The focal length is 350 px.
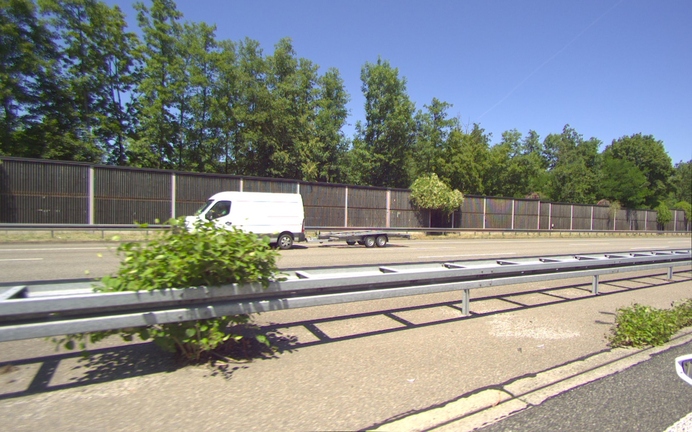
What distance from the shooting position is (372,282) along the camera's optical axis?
4330 mm

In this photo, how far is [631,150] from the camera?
5606 centimetres

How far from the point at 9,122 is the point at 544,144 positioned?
2452 inches

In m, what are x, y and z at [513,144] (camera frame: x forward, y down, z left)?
(40.61, -8.12, -18.87)

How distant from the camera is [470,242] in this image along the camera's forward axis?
22242 millimetres

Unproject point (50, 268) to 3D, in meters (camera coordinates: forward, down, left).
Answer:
(8.26, 1.12, 6.93)

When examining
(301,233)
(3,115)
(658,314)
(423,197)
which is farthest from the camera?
(423,197)

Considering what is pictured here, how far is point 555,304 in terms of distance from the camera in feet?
20.5

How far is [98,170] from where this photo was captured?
19.3 meters

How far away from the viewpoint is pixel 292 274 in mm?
4323

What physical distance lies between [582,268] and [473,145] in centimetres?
3381

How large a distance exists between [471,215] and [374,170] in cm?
1159

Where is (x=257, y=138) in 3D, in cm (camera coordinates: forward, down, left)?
(2551, -557, 652)

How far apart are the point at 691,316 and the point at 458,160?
3089cm

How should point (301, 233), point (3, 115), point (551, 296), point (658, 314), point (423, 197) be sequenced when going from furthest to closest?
point (423, 197), point (3, 115), point (301, 233), point (551, 296), point (658, 314)

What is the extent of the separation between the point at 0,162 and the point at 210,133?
1233 centimetres

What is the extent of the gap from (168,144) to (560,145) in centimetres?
4764

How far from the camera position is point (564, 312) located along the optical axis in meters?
5.82

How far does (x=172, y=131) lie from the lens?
74.4 feet

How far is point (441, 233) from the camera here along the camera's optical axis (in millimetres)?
29260

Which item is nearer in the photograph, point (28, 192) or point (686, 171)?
point (28, 192)

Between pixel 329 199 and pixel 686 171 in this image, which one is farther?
pixel 686 171

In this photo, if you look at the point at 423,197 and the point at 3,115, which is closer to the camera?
the point at 3,115
